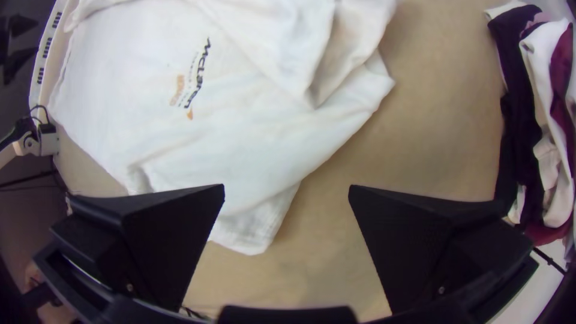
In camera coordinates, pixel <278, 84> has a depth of 17.8 cm.
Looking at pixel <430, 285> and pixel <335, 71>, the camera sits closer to pixel <430, 285>.
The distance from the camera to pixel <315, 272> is 18.9 cm.
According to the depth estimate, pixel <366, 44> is 14.1 cm from the camera.
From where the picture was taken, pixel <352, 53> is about 14.7 cm away.
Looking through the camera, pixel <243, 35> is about 16.7 cm away.
